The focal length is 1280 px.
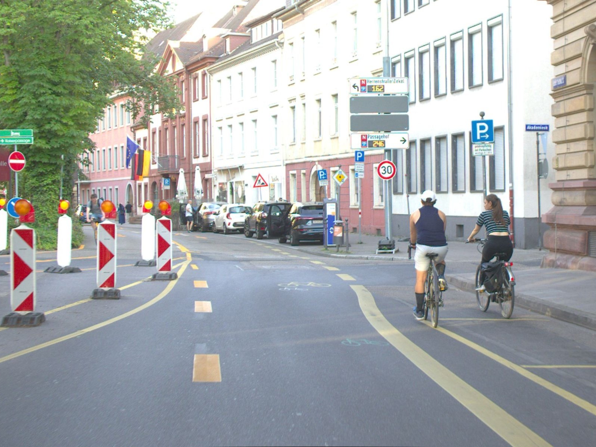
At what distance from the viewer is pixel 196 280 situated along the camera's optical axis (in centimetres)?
2375

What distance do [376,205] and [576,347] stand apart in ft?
137

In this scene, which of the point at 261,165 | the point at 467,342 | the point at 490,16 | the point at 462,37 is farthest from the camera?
the point at 261,165

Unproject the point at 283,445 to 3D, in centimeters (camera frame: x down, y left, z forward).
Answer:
(137, 9, 797)

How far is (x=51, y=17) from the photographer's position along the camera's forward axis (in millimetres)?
39404

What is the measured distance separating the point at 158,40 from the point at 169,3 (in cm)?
1028

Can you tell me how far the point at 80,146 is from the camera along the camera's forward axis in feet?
130

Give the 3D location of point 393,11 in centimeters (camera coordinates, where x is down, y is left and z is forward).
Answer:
(-871, -397, 5270)

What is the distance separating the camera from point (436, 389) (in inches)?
413

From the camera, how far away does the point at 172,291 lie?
68.4 ft

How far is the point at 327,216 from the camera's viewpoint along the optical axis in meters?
46.8

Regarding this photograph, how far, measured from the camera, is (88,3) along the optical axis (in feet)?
133

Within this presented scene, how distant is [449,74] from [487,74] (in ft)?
12.7

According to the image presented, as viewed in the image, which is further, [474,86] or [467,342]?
[474,86]

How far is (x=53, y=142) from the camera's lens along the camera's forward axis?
39345 mm

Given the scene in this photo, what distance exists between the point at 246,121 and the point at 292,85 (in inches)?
390

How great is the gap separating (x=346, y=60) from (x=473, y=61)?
1666 centimetres

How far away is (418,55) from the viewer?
4967 cm

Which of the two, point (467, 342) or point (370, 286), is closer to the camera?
point (467, 342)

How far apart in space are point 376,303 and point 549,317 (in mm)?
2824

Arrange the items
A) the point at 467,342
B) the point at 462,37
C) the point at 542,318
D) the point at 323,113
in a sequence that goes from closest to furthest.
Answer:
the point at 467,342 < the point at 542,318 < the point at 462,37 < the point at 323,113

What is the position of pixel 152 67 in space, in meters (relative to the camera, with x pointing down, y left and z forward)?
(-6.41, 6.04, 52.95)

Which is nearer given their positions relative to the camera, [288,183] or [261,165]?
[288,183]
